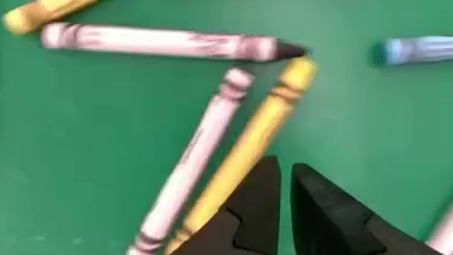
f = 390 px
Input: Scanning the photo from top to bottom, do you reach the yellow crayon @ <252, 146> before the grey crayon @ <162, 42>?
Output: no
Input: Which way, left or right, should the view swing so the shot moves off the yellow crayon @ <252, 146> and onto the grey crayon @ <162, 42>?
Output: left
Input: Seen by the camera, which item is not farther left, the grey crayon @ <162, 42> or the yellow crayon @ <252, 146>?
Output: the yellow crayon
